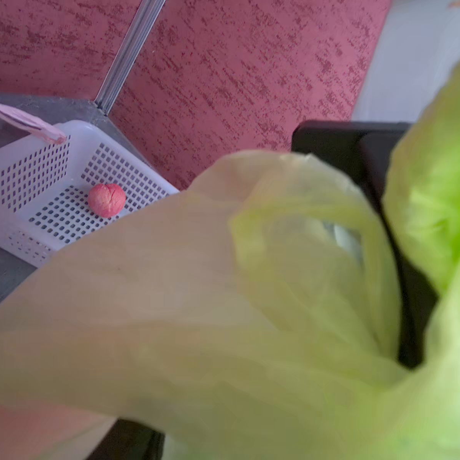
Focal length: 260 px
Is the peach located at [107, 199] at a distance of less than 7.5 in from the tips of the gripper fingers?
no
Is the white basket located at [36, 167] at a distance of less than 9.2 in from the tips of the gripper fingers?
no
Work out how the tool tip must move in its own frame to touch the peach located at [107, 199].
left by 8.9 in / down by 3.1 in / forward by 14.7 in
